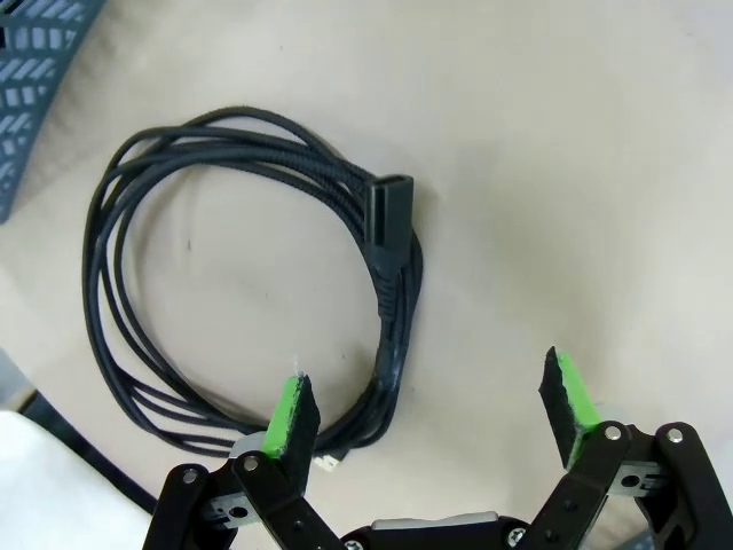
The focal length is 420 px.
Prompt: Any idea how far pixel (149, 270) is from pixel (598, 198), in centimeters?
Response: About 21.6 cm.

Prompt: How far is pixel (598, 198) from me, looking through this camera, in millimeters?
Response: It's roughly 154 mm from the lens.

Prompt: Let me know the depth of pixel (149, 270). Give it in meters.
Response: Close to 0.194 m.

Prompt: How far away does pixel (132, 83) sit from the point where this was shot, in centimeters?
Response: That's 16.2 cm.

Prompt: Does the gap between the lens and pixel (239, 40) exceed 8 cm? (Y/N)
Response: Y

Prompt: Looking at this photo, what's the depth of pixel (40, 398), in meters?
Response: The depth is 0.256 m.

